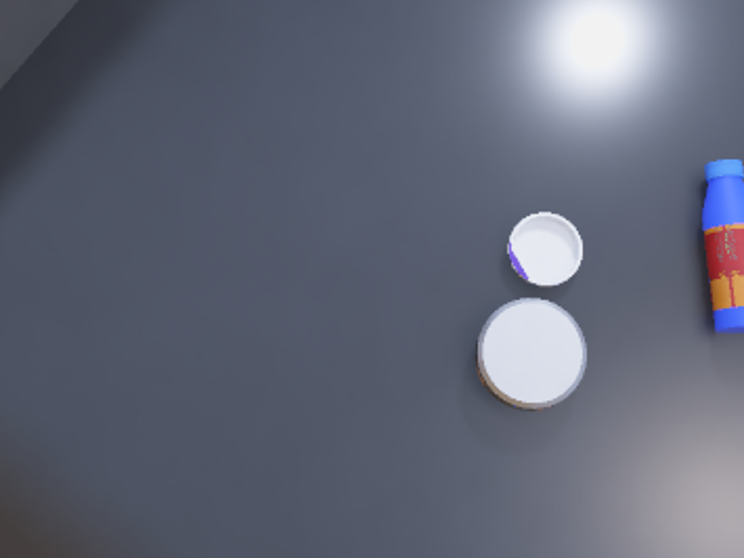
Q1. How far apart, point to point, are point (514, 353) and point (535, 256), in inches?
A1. 3.5 in

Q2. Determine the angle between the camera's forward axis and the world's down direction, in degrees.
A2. 10 deg

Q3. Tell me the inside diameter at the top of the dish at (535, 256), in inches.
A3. 2.2 in

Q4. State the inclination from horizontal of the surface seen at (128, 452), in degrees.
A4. 0 deg

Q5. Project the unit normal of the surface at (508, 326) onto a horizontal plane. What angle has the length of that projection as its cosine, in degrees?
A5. 89 deg

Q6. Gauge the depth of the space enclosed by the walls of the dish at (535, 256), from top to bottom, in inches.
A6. 0.5 in

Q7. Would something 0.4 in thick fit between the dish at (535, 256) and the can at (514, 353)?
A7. yes

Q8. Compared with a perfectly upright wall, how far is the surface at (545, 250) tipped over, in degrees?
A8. 90 deg

